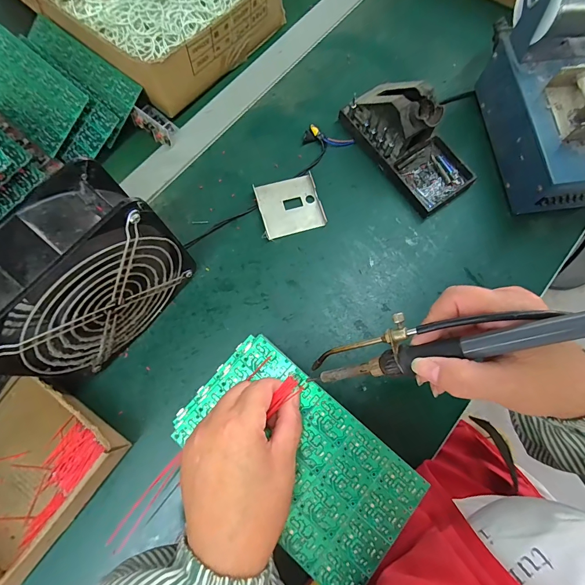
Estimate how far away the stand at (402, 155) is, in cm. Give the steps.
Edges: (372, 87), (455, 198)
Physical span ~ 15.3 cm
Apparent span = sqrt((455 - 372)**2 + (198 - 87)**2) = 139 px
Focal length ~ 350 px
Depth = focal length * physical span / apparent span = 350 * 15.3 / 139 = 38.5 cm
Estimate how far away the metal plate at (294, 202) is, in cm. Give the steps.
Edges: (260, 216), (320, 200)
Physical span ~ 6.9 cm
Apparent span = sqrt((320 - 260)**2 + (216 - 200)**2) = 62 px
Depth = focal length * physical span / apparent span = 350 * 6.9 / 62 = 39.0 cm
